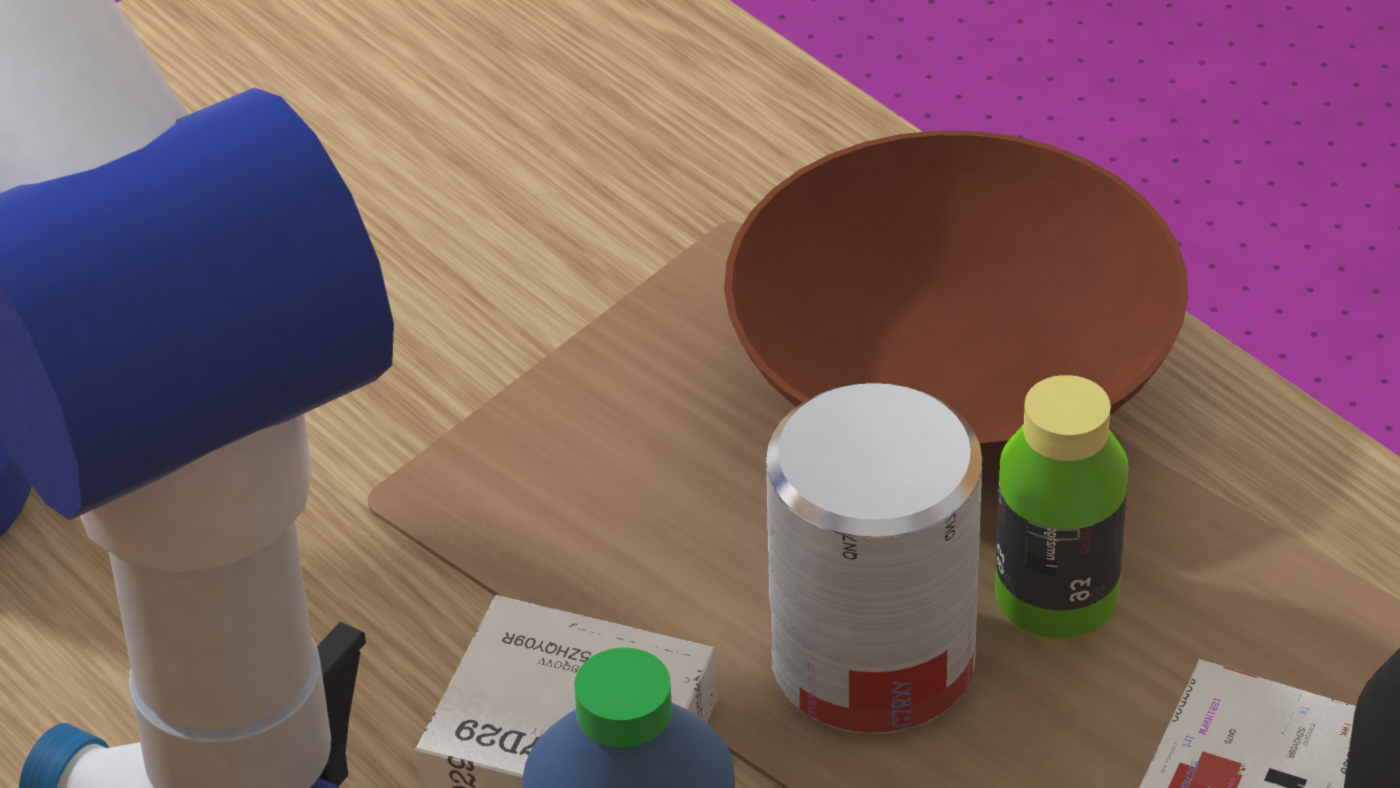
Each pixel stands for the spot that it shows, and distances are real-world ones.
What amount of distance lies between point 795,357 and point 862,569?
0.199 meters

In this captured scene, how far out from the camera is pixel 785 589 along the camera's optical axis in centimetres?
130.2

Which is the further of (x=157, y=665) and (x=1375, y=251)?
(x=1375, y=251)

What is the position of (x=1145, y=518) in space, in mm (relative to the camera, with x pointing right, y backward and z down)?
(168, -1407, 47)

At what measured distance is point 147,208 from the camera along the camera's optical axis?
971mm

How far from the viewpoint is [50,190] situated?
0.978 metres

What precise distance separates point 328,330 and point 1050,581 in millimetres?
430

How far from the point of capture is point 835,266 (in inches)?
58.61

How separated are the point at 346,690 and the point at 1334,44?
205.0cm

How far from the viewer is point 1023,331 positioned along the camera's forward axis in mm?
1476

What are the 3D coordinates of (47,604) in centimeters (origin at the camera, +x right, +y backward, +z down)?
(-24.3, -139.5, 7.9)

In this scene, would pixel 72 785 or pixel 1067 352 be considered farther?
pixel 1067 352

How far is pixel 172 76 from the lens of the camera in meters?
1.616

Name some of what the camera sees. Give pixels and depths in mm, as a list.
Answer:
- can (873, 557): 1265 mm
- bowl (956, 276): 1498 mm

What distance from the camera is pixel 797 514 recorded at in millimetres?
1267

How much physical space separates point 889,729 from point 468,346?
0.265 m

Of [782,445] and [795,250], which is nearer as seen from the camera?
[782,445]

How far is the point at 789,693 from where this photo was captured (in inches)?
52.69
